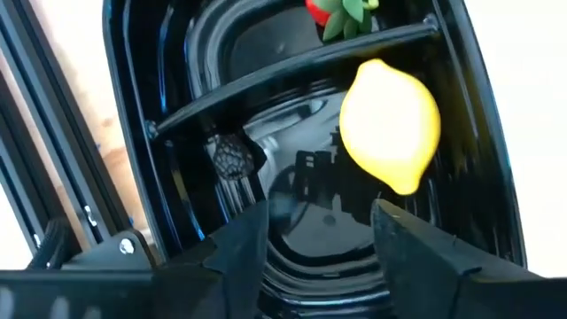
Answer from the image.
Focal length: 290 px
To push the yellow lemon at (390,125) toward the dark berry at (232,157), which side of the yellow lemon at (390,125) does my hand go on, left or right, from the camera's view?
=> right
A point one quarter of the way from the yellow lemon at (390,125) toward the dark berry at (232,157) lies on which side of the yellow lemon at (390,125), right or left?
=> left
